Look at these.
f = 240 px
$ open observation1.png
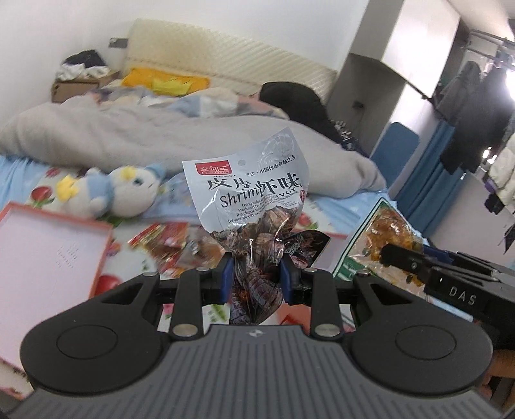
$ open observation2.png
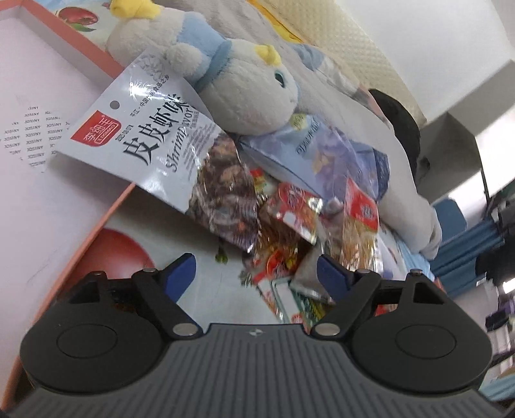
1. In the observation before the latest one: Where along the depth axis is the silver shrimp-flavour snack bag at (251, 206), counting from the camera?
The silver shrimp-flavour snack bag at (251, 206) sits about 16.8 centimeters away.
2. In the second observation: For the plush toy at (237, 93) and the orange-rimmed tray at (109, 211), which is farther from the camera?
The more distant is the plush toy.
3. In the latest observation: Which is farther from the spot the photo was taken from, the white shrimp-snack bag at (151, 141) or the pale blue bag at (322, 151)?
the pale blue bag
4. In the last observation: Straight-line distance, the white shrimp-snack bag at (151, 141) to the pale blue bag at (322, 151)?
Around 24.2 centimeters, point to point.
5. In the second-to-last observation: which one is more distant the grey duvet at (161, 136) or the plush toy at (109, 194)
The grey duvet is the farther one.
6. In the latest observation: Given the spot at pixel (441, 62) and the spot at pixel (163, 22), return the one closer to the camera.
It's the spot at pixel (163, 22).
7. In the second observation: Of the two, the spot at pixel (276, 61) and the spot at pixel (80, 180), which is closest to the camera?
Closer: the spot at pixel (80, 180)
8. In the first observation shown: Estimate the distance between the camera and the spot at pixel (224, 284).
It's roughly 9.9 centimeters from the lens.
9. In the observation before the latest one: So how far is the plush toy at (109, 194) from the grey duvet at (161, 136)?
Best guess: 34.8 centimeters.
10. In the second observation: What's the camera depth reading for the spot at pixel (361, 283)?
The spot at pixel (361, 283) sits about 8.8 centimeters away.
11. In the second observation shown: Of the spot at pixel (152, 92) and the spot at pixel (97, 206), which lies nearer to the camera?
The spot at pixel (97, 206) sits closer.
